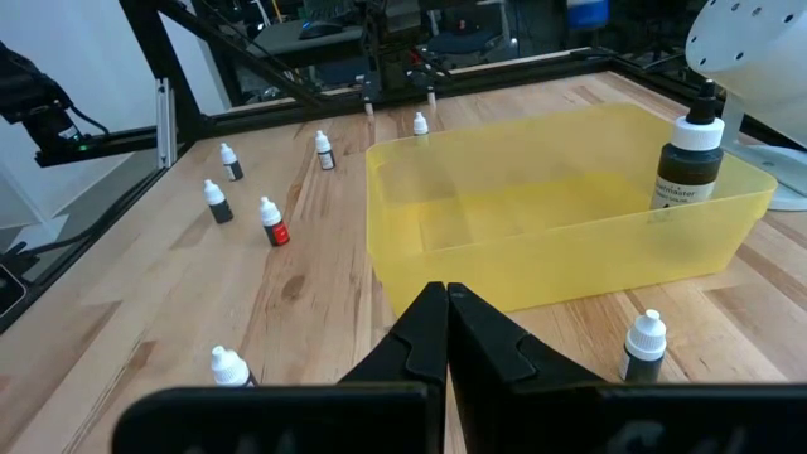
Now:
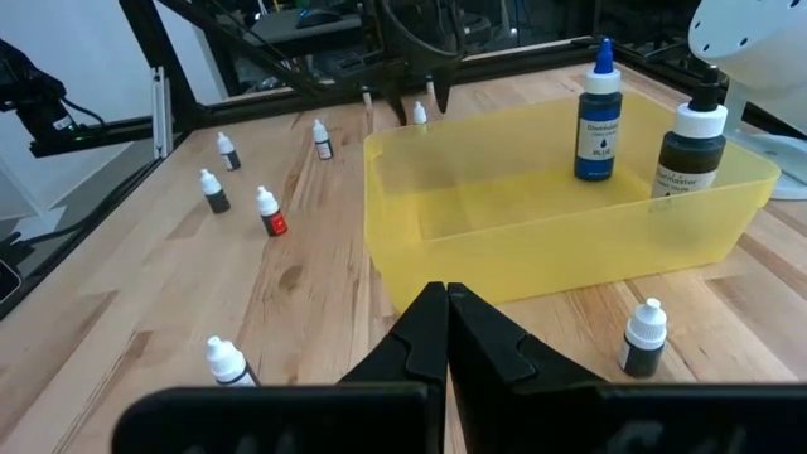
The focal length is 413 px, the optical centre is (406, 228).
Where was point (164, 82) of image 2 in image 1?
[169, 93]
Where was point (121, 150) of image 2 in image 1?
[123, 160]
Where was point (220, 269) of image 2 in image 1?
[222, 279]
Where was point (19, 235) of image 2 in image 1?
[25, 244]
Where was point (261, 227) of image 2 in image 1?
[264, 237]
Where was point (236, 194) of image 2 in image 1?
[239, 205]
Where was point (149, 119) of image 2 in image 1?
[153, 129]
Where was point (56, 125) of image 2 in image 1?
[61, 135]
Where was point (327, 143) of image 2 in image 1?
[329, 153]
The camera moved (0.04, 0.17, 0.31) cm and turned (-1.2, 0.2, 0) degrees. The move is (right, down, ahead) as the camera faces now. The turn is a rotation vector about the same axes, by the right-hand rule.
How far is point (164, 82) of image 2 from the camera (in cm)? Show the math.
Match in image 1: (169, 93)
Lens distortion: small
With the camera's turn undone = (169, 93) rotated by (1.2, -0.2, 0) degrees = (165, 83)
Disparity in x = 165 - 164 = 1 px, too small to triangulate
Depth by eye ≈ 66.2 cm
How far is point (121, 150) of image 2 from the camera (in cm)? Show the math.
Match in image 1: (123, 160)
Lens distortion: small
With the camera's turn undone = (123, 160) rotated by (1.2, -0.2, 0) degrees = (120, 151)
Disparity in x = 120 - 121 = -1 px, too small to triangulate
Depth by eye ≈ 69.8 cm
